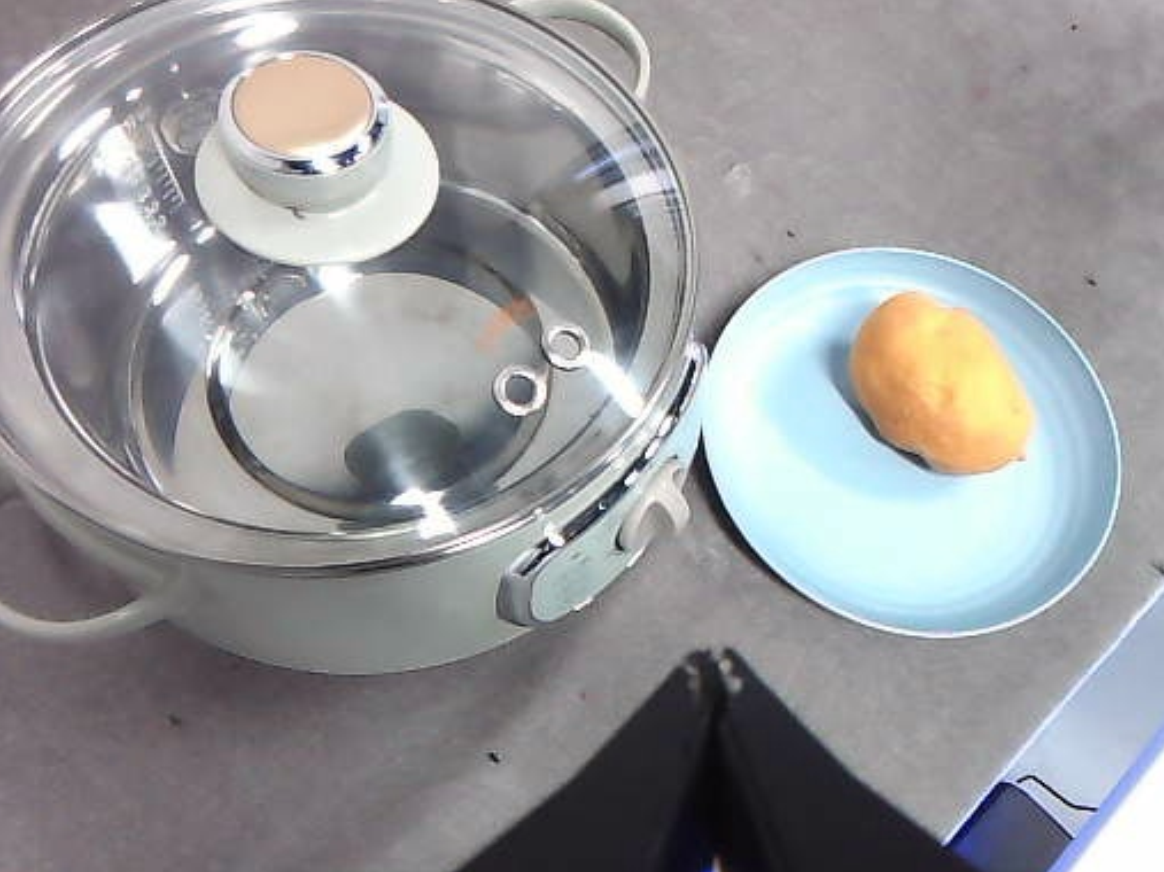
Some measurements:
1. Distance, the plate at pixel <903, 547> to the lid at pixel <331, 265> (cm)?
About 27.8 cm
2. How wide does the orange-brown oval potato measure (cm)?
About 6.7 cm
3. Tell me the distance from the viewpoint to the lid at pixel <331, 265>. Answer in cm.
About 31.5 cm
